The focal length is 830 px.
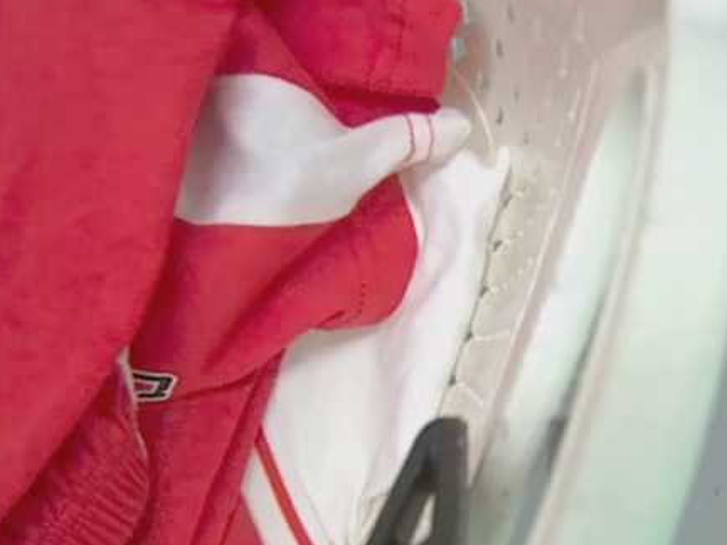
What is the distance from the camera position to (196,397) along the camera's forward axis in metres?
0.22

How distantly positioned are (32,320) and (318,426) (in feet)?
0.24

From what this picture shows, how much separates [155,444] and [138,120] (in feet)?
0.26

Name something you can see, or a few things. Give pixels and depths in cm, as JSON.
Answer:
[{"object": "white cloth", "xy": [362, 384], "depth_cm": 22.8}]

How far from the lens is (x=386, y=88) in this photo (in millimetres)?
233

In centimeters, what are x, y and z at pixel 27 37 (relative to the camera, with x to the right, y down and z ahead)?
(-7.6, -5.3, 21.4)

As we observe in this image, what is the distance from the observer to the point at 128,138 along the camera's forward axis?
0.676 feet

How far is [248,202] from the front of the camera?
8.53 inches

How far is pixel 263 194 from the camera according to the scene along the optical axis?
0.711 feet

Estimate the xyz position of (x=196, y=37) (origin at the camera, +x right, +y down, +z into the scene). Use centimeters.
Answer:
(-3.8, -5.4, 21.2)

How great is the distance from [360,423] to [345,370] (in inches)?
0.63

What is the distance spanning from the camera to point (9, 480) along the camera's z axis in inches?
7.38

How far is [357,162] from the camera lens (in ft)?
0.73

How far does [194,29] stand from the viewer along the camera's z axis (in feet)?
0.70
